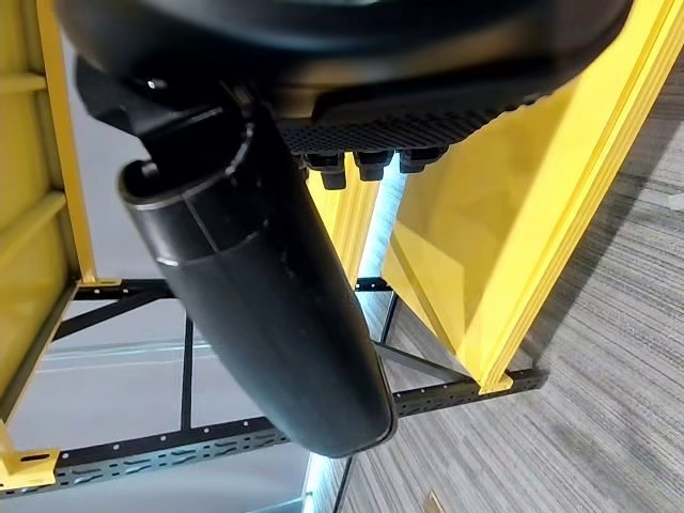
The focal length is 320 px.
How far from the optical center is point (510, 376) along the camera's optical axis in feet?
2.309

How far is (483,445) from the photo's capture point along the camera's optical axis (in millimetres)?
910

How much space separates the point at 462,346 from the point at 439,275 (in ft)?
0.554

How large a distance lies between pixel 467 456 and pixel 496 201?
788mm

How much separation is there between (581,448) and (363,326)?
2.816 feet

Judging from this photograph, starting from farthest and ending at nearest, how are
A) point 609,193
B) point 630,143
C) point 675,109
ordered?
1. point 609,193
2. point 675,109
3. point 630,143

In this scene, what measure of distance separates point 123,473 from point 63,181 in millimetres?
480

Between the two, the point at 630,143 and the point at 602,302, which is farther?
the point at 602,302

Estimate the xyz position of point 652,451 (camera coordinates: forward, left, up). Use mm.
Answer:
(561, -557, -332)

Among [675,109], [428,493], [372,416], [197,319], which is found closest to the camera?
[197,319]

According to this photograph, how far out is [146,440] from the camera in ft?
1.584

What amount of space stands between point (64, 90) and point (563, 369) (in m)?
1.060

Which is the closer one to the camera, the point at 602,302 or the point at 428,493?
the point at 602,302

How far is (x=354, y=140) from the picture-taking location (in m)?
0.076

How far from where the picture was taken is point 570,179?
1.570 ft

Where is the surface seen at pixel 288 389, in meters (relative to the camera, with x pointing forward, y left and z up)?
(0.072, 0.012, -0.027)

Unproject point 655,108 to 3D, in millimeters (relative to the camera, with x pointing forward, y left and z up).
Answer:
(547, -545, 271)

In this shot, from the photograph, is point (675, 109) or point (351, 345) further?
point (675, 109)

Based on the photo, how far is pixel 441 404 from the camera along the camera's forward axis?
0.670m

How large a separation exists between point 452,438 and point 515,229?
771mm

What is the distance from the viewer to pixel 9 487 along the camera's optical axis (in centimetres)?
39.0

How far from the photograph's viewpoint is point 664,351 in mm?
549

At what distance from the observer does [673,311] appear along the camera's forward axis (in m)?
0.538
